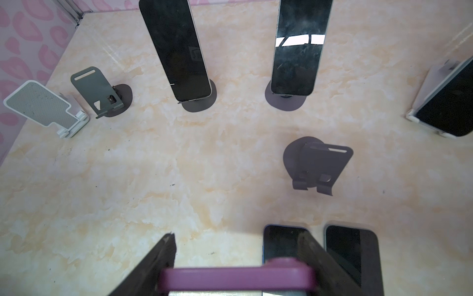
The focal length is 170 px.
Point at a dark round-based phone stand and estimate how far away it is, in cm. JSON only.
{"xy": [286, 103], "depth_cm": 33.5}
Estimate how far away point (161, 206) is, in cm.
30.2
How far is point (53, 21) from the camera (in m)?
0.525
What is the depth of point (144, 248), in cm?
28.3
